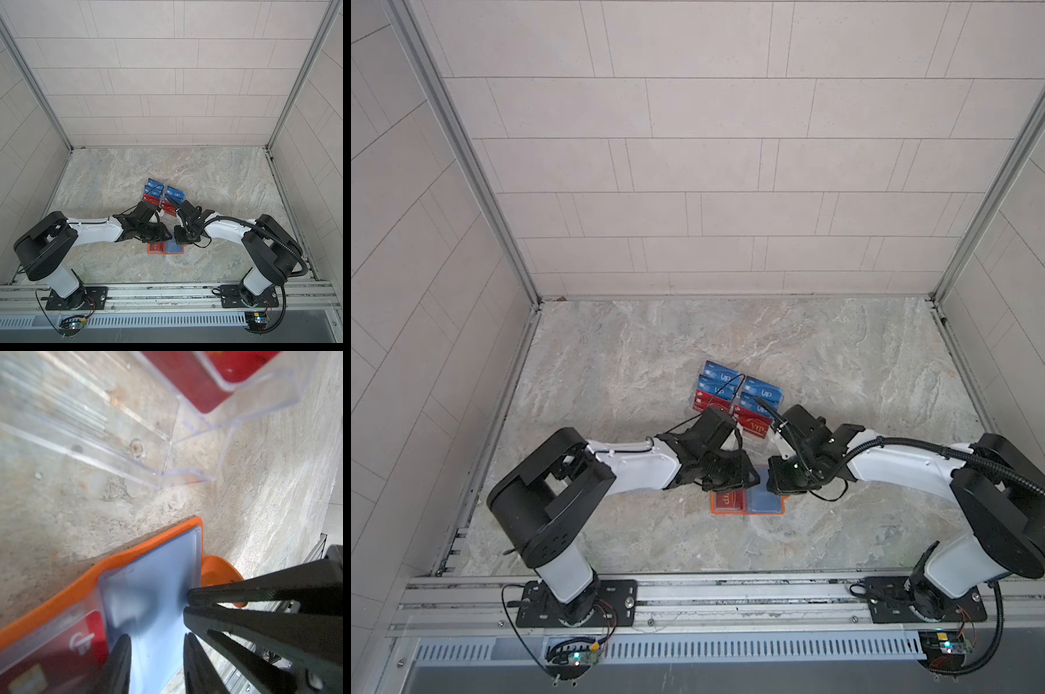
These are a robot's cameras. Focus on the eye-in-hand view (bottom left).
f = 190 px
1. Give the two-axis move, ignoring depth, that centers the gripper on the red credit card located at [85, 635]. In millimetres, please. Use signs: + is left and down.
[+29, -15]
2. How far back from the lens is the red credit card located at [85, 635]? In millimetres, please.
81
